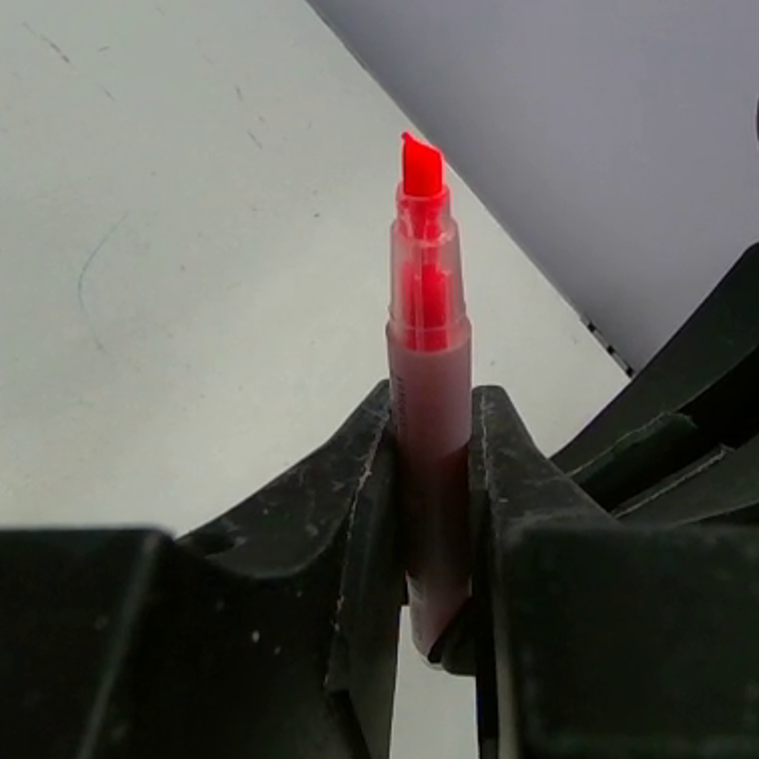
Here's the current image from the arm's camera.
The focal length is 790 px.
### Before I do anything, I need to know how wide the red highlighter is. Answer in a sentence.
The estimated width of the red highlighter is 1.0 centimeters.

### Camera distance of the red highlighter? Answer in a sentence.
The z-distance from the camera to the red highlighter is 9.9 centimeters.

